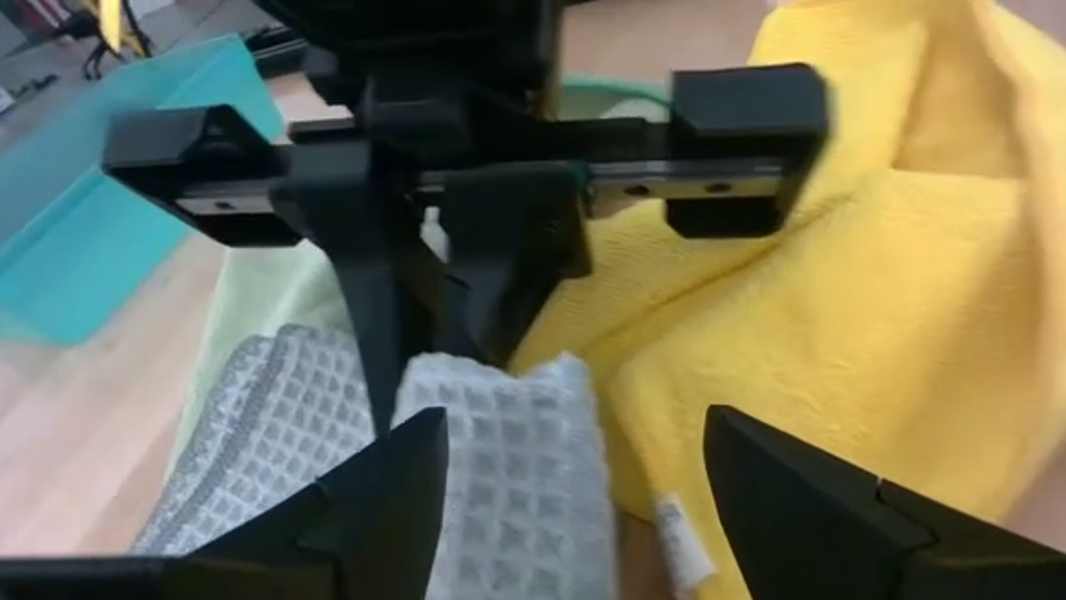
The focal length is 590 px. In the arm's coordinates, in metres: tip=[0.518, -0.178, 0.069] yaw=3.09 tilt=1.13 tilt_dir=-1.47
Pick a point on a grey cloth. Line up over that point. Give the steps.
Grey cloth: pixel (523, 589)
Going straight down, the gripper lands at: (640, 572)
Gap right in the picture: about -0.019 m
Gap up in the picture: about -0.017 m
Picture right, in the arm's axes = (cos(yaw), sin(yaw)) = (cos(3.09), sin(3.09)) = (-0.999, 0.052)
Picture up, in the arm's axes = (-sin(yaw), cos(yaw)) = (-0.052, -0.999)
Move = gap right * picture right + gap up * picture up = -0.019 * (-0.999, 0.052) + (-0.017) * (-0.052, -0.999) = (0.020, 0.016) m
Target = tip + move = (0.518, -0.178) + (0.020, 0.016) = (0.538, -0.162) m
Length of the move = sqrt(0.020^2 + 0.016^2) = 0.026 m
Already lined up (within 0.02 m)? 0.026 >= 0.02, so no
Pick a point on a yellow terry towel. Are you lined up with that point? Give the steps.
Yellow terry towel: pixel (891, 327)
Going straight down, the gripper lands at: (640, 572)
Gap right in the picture: about 0.073 m
Gap up in the picture: about 0.040 m
Picture right, in the arm's axes = (cos(yaw), sin(yaw)) = (cos(3.09), sin(3.09)) = (-0.999, 0.052)
Picture up, in the arm's axes = (-sin(yaw), cos(yaw)) = (-0.052, -0.999)
Move = gap right * picture right + gap up * picture up = 0.073 * (-0.999, 0.052) + 0.040 * (-0.052, -0.999) = (-0.075, -0.036) m
Target = tip + move = (0.518, -0.178) + (-0.075, -0.036) = (0.443, -0.214) m
Length of the move = sqrt((-0.075)^2 + (-0.036)^2) = 0.083 m
Lined up (within 0.02 m)? 0.083 >= 0.02, so no
